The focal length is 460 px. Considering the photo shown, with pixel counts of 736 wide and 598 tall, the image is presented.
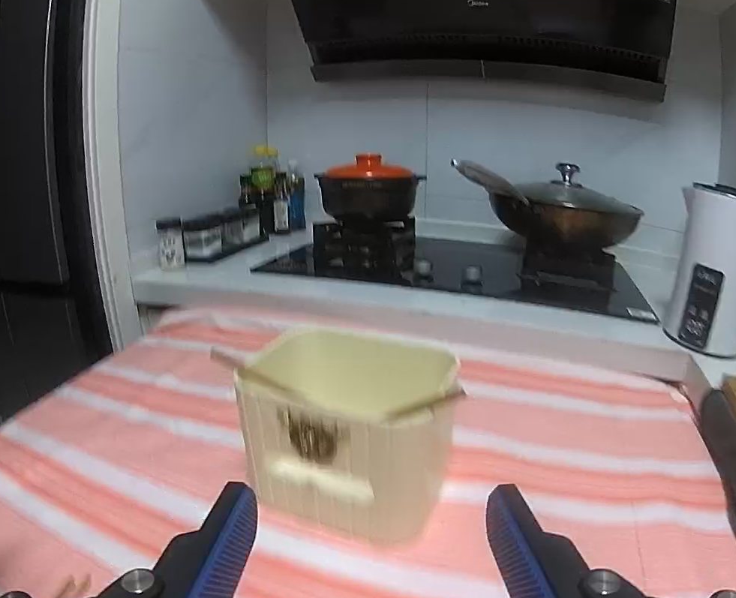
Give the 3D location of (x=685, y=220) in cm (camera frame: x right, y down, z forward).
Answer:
(80.9, -23.4, 97.4)

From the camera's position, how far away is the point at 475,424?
0.487m

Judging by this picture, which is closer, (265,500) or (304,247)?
(265,500)

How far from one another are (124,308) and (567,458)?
0.857 metres

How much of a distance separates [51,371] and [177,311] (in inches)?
22.36

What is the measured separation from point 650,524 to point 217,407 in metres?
0.487

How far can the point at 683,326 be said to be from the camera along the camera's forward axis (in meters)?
0.561

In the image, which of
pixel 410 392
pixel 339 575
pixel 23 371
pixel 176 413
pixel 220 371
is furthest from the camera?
pixel 23 371

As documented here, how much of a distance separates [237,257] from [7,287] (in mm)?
740

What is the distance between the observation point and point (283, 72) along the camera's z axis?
4.079ft

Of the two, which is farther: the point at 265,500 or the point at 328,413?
the point at 265,500

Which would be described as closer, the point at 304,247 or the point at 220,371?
the point at 220,371

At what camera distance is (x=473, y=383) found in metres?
0.576

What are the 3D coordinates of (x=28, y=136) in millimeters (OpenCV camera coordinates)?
(-788, -417, 821)

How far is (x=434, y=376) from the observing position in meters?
0.399

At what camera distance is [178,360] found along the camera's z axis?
645 mm

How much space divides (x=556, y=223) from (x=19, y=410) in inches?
66.21

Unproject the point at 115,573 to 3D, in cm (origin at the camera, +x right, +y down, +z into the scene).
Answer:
(-20.6, 21.2, 28.1)

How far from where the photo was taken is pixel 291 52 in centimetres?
121.4

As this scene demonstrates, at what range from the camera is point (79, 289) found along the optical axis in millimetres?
856

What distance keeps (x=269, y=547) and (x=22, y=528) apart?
0.254m

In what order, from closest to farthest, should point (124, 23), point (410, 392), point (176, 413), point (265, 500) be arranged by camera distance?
point (265, 500) < point (410, 392) < point (176, 413) < point (124, 23)

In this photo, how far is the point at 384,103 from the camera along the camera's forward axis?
1.179m
